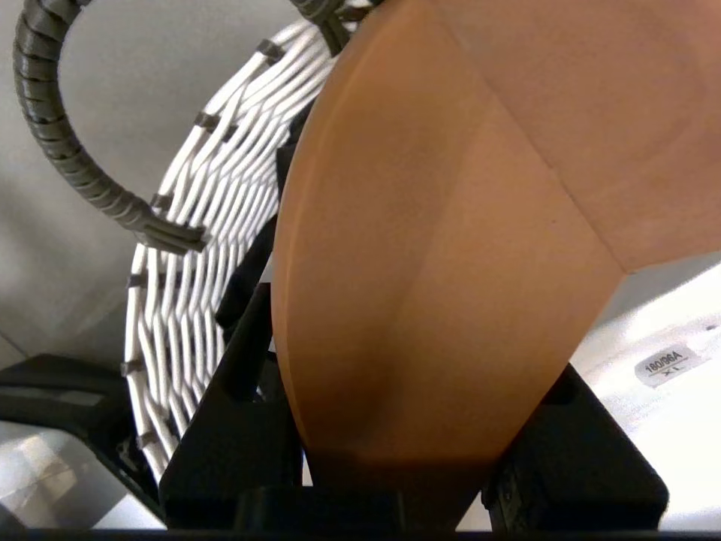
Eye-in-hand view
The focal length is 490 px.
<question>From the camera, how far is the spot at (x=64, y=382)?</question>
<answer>About 39.7 centimeters</answer>
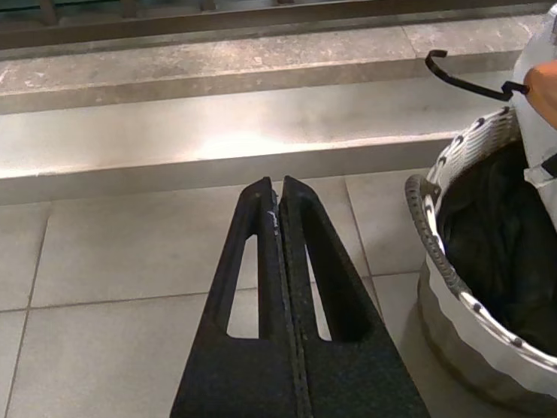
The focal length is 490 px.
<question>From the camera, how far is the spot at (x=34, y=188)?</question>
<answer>About 90.3 centimeters</answer>
